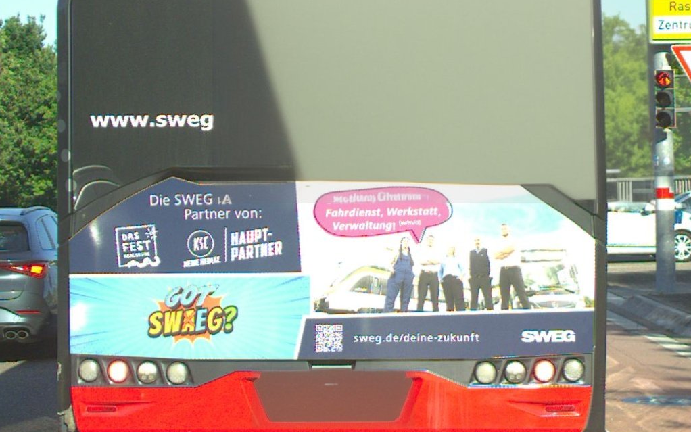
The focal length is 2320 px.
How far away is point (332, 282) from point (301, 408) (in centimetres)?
61

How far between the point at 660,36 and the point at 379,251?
22130 mm

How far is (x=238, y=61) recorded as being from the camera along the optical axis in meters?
10.5

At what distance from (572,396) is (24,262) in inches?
437

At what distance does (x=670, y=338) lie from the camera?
23.7 metres

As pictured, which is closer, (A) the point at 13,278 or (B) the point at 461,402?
(B) the point at 461,402

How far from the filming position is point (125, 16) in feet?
34.7

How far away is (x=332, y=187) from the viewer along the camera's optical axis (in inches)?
413

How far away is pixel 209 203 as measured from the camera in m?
10.5

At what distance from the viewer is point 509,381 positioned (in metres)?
10.6

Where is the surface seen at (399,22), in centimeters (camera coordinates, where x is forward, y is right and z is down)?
(1045, 24, -86)

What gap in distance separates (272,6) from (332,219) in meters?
1.00

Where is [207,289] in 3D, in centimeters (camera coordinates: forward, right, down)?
(1054, -63, 33)

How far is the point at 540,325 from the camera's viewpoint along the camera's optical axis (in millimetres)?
10570

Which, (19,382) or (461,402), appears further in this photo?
(19,382)

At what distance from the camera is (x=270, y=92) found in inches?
414

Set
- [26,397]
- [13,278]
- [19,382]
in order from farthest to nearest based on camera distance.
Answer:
[13,278] → [19,382] → [26,397]

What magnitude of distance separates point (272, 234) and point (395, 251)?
56 cm

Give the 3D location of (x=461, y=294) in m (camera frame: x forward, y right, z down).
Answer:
(10.56, 0.53, 0.36)

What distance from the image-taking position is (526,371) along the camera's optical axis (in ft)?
34.5

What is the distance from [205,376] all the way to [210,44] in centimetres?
150

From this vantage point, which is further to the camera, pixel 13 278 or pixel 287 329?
pixel 13 278

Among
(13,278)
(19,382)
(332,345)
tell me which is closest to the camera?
(332,345)
